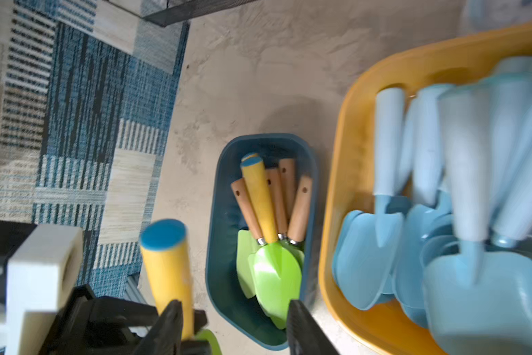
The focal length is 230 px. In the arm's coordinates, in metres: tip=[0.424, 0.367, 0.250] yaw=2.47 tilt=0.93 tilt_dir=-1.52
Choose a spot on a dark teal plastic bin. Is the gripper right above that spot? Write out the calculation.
Dark teal plastic bin: at (275, 146)
Spot straight below the gripper: (356, 269)
Error right in the image ≈ -0.095 m
Error up in the image ≈ 0.143 m
Image right, in the arm's axes = (cos(yaw), sin(yaw)) = (cos(2.47), sin(2.47)) = (-0.783, 0.622)
Image up, in the arm's axes = (-sin(yaw), cos(yaw)) = (-0.622, -0.783)
Move = error right × image right + error up × image up = -0.095 × (-0.783, 0.622) + 0.143 × (-0.622, -0.783) = (-0.015, -0.171) m
New position = tip + move = (0.424, 0.367) + (-0.015, -0.171) = (0.409, 0.196) m
Length of the move = √((-0.015)² + (-0.171)²) = 0.172 m
Lined up (within 0.02 m)? 0.172 ≥ 0.02, so no
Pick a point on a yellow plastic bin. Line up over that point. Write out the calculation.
Yellow plastic bin: at (459, 59)
Spot straight below the gripper: (356, 269)
Error right in the image ≈ 0.093 m
Error up in the image ≈ 0.164 m
Image right, in the arm's axes = (cos(yaw), sin(yaw)) = (cos(2.47), sin(2.47)) = (-0.783, 0.622)
Image up, in the arm's axes = (-sin(yaw), cos(yaw)) = (-0.622, -0.783)
Move = error right × image right + error up × image up = 0.093 × (-0.783, 0.622) + 0.164 × (-0.622, -0.783) = (-0.175, -0.071) m
New position = tip + move = (0.424, 0.367) + (-0.175, -0.071) = (0.249, 0.296) m
Length of the move = √((-0.175)² + (-0.071)²) = 0.189 m
Lined up already (within 0.02 m)? 0.189 ≥ 0.02, so no
